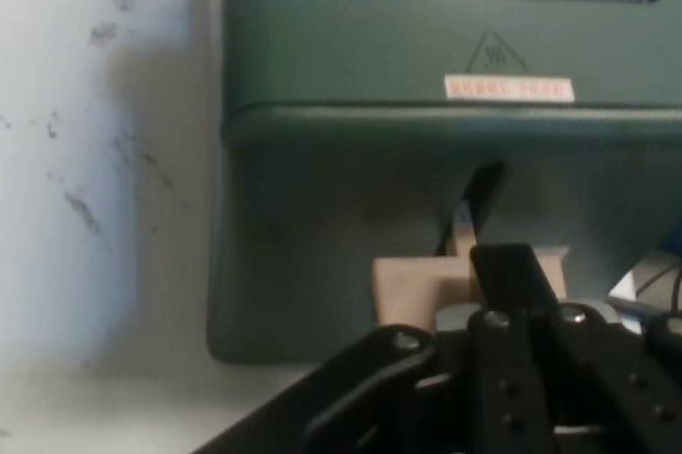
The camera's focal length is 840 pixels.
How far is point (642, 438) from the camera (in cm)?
10.2
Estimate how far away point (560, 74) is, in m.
0.195
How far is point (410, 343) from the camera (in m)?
0.135
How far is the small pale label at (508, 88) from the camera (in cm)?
19.7
